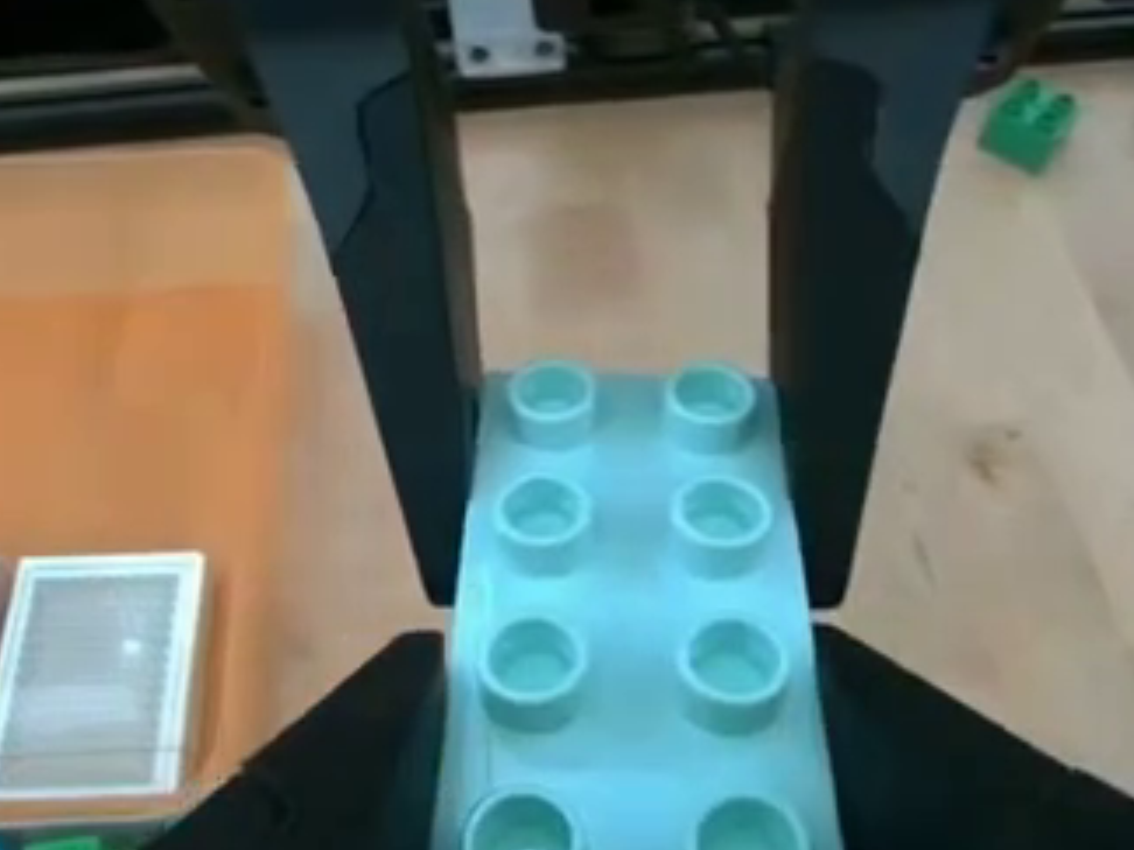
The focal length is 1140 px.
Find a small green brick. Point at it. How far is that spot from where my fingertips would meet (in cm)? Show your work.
Where the fingertips would meet: at (614, 668), depth ≈ 11.0 cm
Small green brick: at (1034, 113), depth ≈ 50.7 cm
Ahead = object depth - fingertip depth = 50.7 - 11.0 = 39.7 cm
Right of the fingertips ≈ 22.6 cm
Down from the fingertips ≈ -17.9 cm
Total distance = sqrt(ahead^2 + right^2 + down^2) = sqrt(39.7^2 + 22.6^2 + (-17.9)^2) = 49.1 cm
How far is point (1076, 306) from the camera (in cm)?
47.1
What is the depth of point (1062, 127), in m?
0.505
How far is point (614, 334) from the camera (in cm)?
46.8
